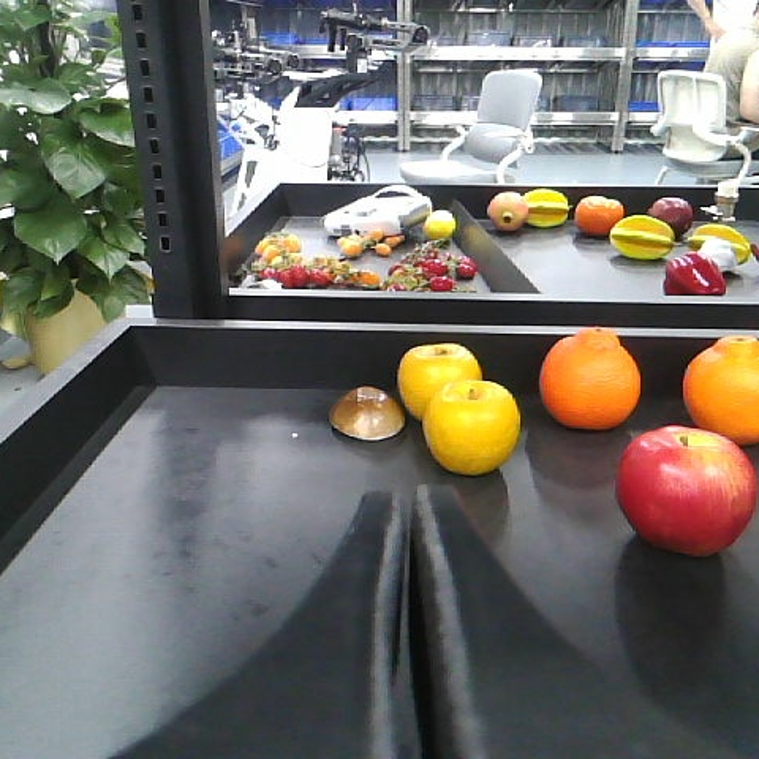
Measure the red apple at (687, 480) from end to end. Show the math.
Actual span ~ 8.9 cm
Opposite edges: (671, 549), (700, 430)
Span in the image = sqrt((700 - 671)**2 + (549 - 430)**2) = 122 px
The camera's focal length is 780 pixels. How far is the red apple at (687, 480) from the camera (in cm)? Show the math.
Depth = focal length * actual span / span in the image = 780 * 8.9 / 122 = 56.9 cm
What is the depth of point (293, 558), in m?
0.558
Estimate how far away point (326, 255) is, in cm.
131.5
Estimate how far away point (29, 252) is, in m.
2.162
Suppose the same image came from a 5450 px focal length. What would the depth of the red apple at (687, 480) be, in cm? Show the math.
Depth = focal length * actual span / span in the image = 5450 * 8.9 / 122 = 397.6 cm
